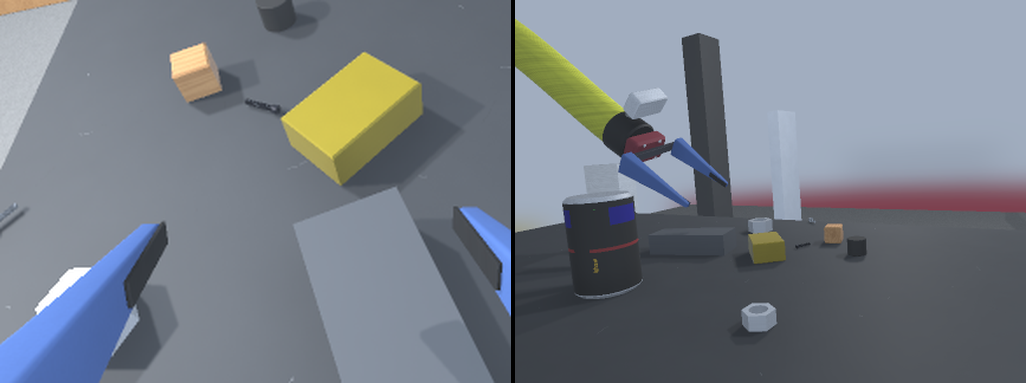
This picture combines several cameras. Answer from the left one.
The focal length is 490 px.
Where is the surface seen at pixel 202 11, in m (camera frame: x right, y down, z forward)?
(-0.043, -0.144, 0.386)

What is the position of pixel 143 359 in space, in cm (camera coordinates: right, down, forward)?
(-5.1, 7.8, 24.3)

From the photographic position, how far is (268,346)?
228 millimetres

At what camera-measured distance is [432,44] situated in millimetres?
295

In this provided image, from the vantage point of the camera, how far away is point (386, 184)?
9.95 inches

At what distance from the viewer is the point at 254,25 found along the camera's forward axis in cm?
35.7

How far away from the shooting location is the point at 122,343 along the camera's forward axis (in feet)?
0.825

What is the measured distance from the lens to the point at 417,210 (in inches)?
9.43

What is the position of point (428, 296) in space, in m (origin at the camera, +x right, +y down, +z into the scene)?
(0.066, 0.040, 0.187)

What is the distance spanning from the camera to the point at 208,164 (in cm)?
29.6

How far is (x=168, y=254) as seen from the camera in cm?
27.1

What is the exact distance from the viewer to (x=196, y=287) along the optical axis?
0.255 m
